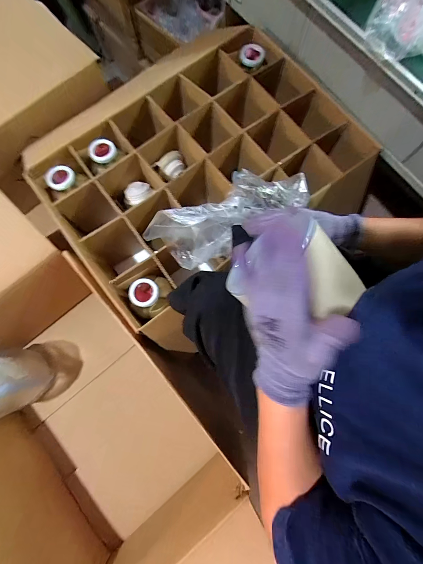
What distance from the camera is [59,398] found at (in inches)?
30.39

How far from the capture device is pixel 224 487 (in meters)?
0.531

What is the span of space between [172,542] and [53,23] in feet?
4.380

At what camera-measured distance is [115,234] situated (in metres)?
0.596

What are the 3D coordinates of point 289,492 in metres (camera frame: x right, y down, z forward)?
(0.082, 0.222, 0.269)

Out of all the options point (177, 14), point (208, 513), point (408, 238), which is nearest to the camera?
point (408, 238)

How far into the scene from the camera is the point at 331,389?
252 millimetres

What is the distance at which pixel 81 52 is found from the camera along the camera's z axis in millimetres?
753

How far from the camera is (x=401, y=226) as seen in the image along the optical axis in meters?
0.392

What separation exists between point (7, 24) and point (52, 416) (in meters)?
1.182

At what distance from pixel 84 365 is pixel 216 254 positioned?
1.879 ft

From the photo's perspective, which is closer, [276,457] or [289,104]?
[276,457]

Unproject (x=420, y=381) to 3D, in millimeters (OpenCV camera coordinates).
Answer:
(165, 78, 201)

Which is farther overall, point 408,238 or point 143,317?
point 143,317

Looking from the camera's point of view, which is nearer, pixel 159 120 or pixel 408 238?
pixel 408 238

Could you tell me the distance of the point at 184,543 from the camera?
1.574 feet

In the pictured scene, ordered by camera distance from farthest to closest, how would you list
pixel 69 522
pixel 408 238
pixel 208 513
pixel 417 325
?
pixel 69 522, pixel 208 513, pixel 408 238, pixel 417 325

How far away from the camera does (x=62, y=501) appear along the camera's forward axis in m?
0.702

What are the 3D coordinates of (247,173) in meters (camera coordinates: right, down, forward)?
(0.074, -0.221, 0.521)

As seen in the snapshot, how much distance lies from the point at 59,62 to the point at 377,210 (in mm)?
1205

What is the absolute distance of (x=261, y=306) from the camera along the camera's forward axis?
0.252 metres

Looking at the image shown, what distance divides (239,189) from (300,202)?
12.8 cm

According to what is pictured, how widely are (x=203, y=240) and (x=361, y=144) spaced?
454mm
